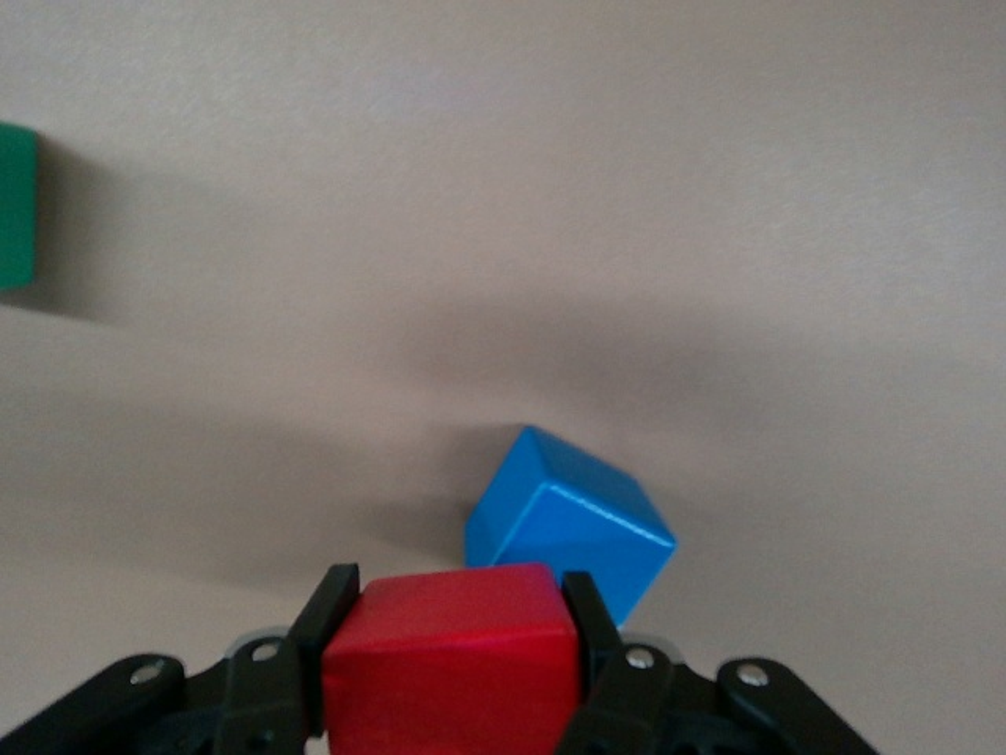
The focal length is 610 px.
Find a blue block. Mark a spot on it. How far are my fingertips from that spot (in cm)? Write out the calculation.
Where the fingertips would meet: at (467, 601), depth ~ 16.4 cm
Blue block: at (569, 524), depth ~ 18.4 cm
Ahead = object depth - fingertip depth = 18.4 - 16.4 = 2.0 cm
Right of the fingertips ~ 3.0 cm
Down from the fingertips ~ -1.6 cm
Straight-line distance = sqrt(ahead**2 + right**2 + down**2) = sqrt(2.0**2 + 3.0**2 + (-1.6)**2) = 3.9 cm
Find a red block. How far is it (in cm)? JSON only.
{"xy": [453, 658], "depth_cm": 12.0}
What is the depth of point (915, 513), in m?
0.246
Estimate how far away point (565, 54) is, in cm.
19.3
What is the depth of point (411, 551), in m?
0.234
